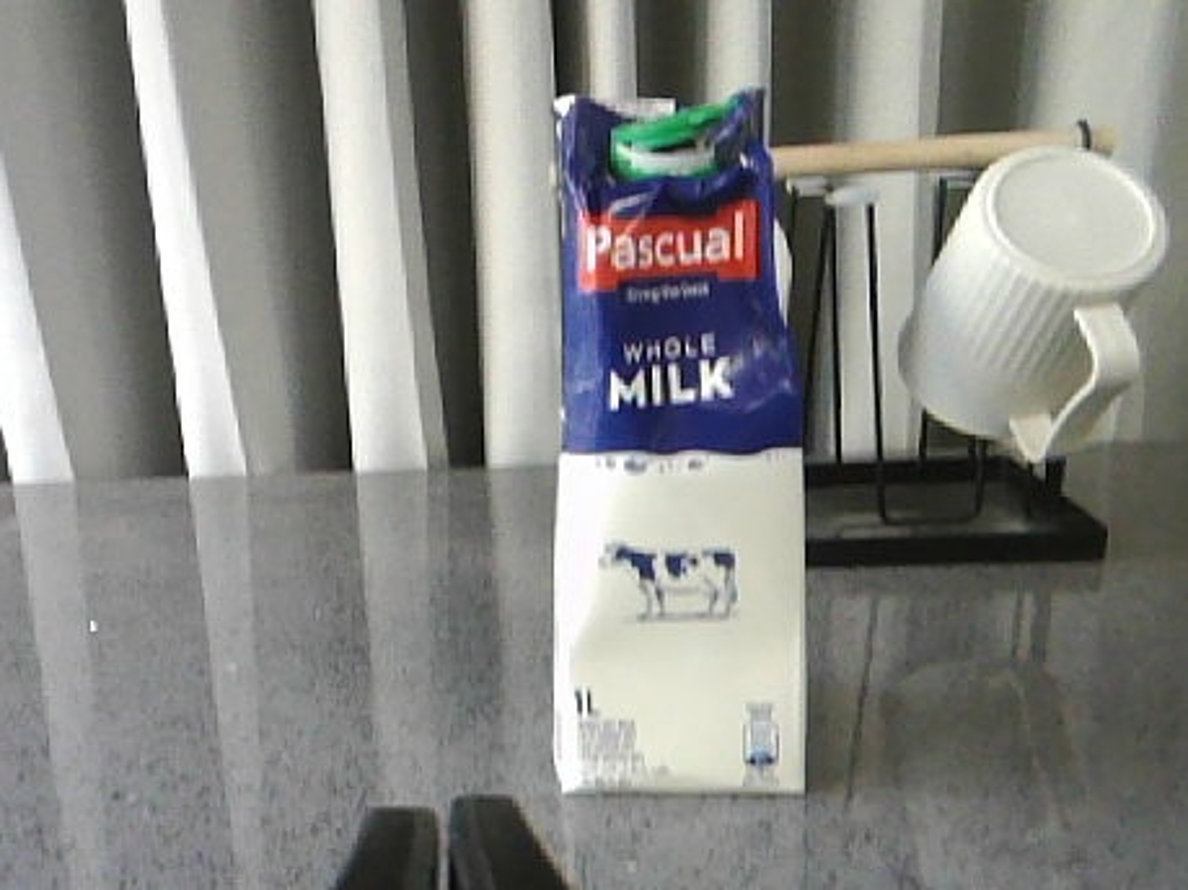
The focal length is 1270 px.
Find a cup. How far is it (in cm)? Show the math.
Location: (1021, 347)
Endpoints: (944, 253), (1134, 340)
Size in the image = √((1134 − 944)² + (340 − 253)²) = 209 px
Physical size ≈ 8.2 cm
Distance from the camera = focal length × physical size ÷ size in the image = 1270 × 8.2 ÷ 209 = 49.8 cm
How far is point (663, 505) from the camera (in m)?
0.362
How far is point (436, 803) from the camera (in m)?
0.400
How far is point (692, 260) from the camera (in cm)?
34.4
